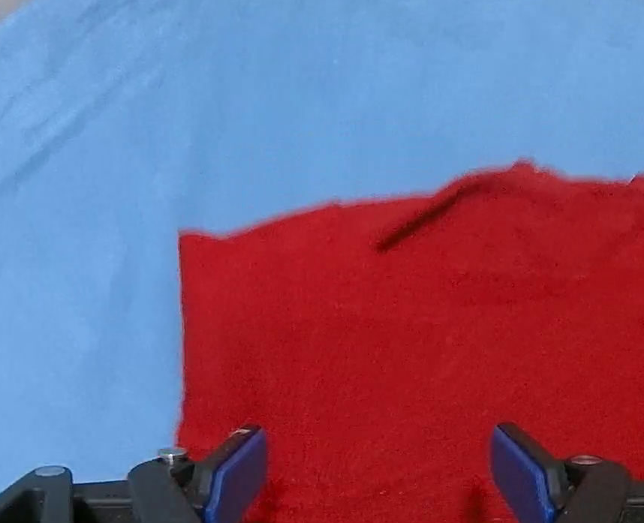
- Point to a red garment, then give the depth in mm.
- (536,329), 219 millimetres
